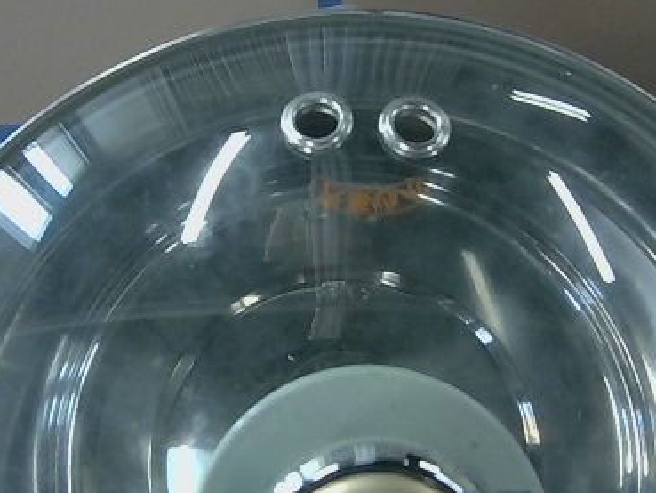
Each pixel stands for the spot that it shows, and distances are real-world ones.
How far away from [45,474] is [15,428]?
0.047ft

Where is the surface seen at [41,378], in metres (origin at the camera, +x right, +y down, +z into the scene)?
(-0.071, 0.033, 0.203)

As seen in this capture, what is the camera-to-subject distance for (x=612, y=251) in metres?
0.20

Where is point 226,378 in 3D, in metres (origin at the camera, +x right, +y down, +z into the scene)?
(-0.026, 0.034, 0.214)

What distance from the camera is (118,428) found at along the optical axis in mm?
210

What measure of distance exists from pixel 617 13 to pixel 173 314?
0.23 metres

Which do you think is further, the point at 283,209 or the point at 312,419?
the point at 283,209

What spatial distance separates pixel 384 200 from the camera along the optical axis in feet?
0.69

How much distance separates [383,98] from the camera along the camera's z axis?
204mm

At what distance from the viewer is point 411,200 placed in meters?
0.21

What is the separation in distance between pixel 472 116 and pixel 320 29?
4.3cm

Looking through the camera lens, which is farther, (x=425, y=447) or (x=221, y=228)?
(x=221, y=228)

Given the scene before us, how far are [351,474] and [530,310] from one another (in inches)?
3.51

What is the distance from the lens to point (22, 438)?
0.658 ft

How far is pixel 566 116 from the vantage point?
0.20 metres

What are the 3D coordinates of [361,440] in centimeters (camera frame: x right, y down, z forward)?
(0.6, 3.7, 15.7)

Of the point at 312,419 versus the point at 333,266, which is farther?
the point at 333,266

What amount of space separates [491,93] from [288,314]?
0.249 ft

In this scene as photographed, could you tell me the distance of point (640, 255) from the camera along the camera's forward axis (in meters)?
0.20

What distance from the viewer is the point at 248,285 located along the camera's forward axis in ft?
0.70

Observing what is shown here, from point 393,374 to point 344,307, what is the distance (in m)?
0.05
